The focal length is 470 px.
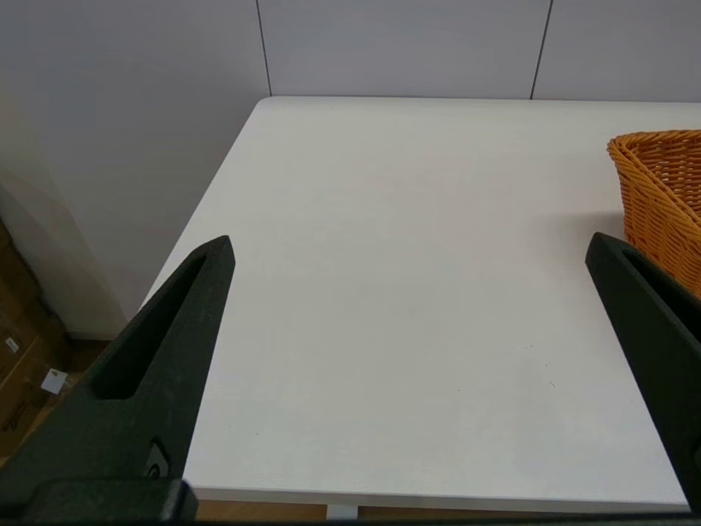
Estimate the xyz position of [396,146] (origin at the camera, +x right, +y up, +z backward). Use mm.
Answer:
(60, 151, -611)

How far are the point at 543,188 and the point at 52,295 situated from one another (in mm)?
1071

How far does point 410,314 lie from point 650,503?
0.203 m

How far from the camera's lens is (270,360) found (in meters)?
0.352

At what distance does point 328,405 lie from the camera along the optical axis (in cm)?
32.2

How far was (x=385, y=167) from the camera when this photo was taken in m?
0.567

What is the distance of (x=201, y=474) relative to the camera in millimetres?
289

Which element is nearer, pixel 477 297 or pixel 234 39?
pixel 477 297

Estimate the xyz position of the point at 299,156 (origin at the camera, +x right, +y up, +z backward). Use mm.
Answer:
(-62, 132, -592)

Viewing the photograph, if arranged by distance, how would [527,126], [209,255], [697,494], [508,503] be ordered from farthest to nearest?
[527,126]
[508,503]
[209,255]
[697,494]

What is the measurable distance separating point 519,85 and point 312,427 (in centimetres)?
62.4

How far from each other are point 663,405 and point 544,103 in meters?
0.729

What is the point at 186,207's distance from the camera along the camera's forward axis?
2.964 ft

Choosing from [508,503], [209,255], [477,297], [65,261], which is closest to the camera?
[209,255]

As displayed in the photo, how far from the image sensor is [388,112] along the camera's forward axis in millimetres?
693

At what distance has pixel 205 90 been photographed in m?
0.752

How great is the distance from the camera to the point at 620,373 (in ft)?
1.090

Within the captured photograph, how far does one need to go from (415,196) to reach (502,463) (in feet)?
1.004

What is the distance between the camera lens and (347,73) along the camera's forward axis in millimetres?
718

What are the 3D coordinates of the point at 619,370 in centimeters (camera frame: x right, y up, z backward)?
(20.0, -8.0, -33.5)

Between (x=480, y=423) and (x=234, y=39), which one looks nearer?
(x=480, y=423)

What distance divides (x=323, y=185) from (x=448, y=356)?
0.268 m

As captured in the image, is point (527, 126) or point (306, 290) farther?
point (527, 126)
